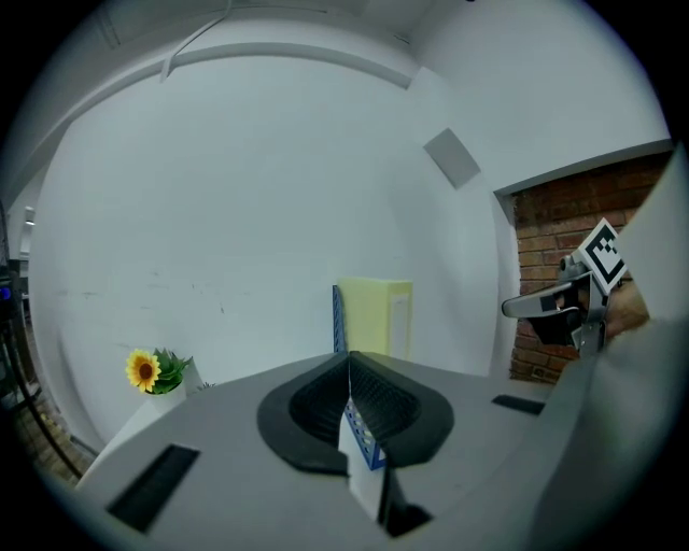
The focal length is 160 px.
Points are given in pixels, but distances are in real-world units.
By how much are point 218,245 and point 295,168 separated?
0.283 metres

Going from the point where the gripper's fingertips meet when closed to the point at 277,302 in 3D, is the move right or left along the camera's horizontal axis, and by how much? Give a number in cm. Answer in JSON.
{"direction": "left", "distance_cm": 17.0}

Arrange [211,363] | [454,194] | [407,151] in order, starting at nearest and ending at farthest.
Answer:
[211,363]
[407,151]
[454,194]

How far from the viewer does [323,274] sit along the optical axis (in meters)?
0.407

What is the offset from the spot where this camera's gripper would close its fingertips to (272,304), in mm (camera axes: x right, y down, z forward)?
(-180, 18, 257)

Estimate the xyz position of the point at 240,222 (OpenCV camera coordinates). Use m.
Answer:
(-0.252, -0.126, 0.343)

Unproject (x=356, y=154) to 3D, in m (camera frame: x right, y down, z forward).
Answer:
(0.038, -0.379, 0.444)

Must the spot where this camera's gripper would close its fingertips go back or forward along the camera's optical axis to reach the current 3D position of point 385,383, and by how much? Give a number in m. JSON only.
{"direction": "back", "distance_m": 0.038}

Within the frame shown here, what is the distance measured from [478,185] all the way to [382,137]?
16.43 inches

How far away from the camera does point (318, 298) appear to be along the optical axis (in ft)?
1.318

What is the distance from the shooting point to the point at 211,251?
321mm

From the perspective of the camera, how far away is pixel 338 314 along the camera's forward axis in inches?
15.73

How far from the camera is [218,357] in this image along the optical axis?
31.6 centimetres

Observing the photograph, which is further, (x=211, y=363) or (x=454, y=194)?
(x=454, y=194)

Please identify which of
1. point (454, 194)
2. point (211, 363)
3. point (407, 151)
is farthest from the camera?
point (454, 194)

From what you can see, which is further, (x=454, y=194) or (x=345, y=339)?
(x=454, y=194)

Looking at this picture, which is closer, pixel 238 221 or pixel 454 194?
pixel 238 221

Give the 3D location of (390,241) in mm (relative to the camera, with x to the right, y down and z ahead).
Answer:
(136, -98, 471)

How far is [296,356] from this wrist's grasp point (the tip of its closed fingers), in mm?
340

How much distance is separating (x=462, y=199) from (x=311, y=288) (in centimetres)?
70.1

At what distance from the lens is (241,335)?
0.340 metres

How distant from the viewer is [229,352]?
1.076ft

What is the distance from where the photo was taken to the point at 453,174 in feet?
1.793

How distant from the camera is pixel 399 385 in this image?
2.57 inches

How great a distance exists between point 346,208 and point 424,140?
54.6 centimetres

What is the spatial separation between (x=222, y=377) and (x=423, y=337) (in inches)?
24.38

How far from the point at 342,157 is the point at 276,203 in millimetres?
249
